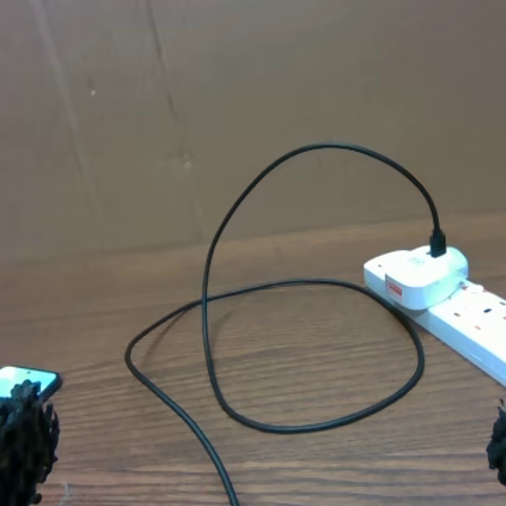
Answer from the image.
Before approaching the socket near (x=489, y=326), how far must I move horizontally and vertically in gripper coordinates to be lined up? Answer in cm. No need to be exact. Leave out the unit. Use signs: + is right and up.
[+16, -13]

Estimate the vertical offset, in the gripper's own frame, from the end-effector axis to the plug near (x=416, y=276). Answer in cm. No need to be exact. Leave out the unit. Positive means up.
-11

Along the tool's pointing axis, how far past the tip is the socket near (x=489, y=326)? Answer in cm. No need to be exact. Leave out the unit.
23

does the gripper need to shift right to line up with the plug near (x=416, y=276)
yes

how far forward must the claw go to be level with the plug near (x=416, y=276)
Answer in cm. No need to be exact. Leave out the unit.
27

